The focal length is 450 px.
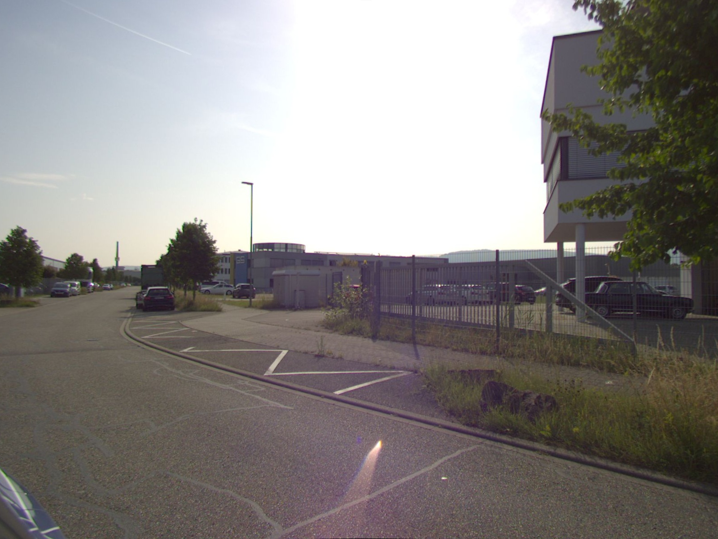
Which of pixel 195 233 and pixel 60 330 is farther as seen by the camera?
pixel 195 233

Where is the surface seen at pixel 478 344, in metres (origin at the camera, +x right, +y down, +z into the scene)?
(2.58, 1.58, 9.62)

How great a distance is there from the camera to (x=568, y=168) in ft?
52.0

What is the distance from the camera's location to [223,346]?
1138 centimetres

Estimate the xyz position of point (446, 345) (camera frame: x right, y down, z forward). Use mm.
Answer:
(1983, 1656, 10077)

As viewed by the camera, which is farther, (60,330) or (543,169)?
(543,169)

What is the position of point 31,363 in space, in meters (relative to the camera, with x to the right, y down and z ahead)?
(-6.45, 1.80, 8.99)

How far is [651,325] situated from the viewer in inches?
575

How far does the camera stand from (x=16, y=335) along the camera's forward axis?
14.5 metres

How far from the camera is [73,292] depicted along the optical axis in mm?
56985

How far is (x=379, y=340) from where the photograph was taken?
454 inches

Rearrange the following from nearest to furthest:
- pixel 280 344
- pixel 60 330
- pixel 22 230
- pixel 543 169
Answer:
pixel 280 344 → pixel 60 330 → pixel 543 169 → pixel 22 230

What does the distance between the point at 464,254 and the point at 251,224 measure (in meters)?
22.2

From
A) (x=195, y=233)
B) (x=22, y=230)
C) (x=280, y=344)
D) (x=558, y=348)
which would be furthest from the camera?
(x=22, y=230)

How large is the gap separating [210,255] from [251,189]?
4959 millimetres

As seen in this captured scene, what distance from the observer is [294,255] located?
77849mm

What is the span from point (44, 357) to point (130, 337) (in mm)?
3923

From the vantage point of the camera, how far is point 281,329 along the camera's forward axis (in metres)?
15.2

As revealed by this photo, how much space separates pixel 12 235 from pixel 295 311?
24955mm

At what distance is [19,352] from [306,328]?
789cm

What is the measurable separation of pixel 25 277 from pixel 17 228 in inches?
152

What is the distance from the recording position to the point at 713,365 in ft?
25.8

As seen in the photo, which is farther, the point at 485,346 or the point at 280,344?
the point at 280,344
